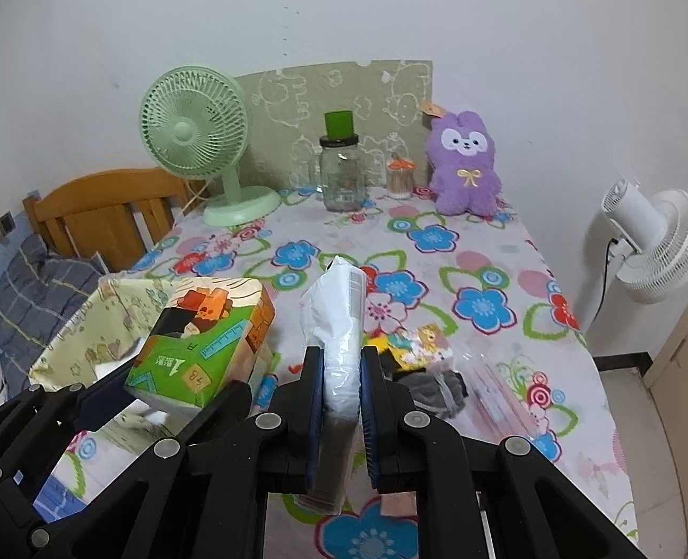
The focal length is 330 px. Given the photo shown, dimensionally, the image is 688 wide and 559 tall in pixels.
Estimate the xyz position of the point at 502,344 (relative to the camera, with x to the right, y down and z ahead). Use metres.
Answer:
(0.173, 0.071, 0.323)

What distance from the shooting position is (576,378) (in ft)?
0.882

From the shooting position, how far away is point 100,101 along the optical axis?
0.633 meters

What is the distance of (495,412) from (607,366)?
4.035 feet

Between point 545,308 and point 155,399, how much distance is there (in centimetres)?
41.2

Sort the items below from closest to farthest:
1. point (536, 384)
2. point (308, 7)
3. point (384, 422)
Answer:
point (384, 422) → point (536, 384) → point (308, 7)

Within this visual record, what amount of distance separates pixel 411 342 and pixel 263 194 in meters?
0.496

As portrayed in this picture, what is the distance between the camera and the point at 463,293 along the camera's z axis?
398 mm

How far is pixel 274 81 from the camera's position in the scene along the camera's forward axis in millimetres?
605

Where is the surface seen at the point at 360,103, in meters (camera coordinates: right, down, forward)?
(0.037, -0.369, 0.617)

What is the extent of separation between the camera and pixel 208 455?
6.8cm

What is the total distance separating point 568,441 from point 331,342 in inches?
10.34

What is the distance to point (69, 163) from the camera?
0.761m

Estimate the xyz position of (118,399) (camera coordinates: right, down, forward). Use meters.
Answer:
(-0.103, 0.056, 0.117)

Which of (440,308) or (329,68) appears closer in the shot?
(440,308)

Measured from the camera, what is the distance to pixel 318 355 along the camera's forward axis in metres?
0.112

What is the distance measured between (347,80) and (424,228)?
0.355 m

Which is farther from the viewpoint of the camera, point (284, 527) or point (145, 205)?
point (145, 205)

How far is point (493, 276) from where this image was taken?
0.421 m

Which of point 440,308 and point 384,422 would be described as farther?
point 440,308

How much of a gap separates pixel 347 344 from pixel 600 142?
0.822 metres

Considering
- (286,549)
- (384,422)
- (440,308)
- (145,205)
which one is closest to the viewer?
(384,422)

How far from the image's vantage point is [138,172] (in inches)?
28.74
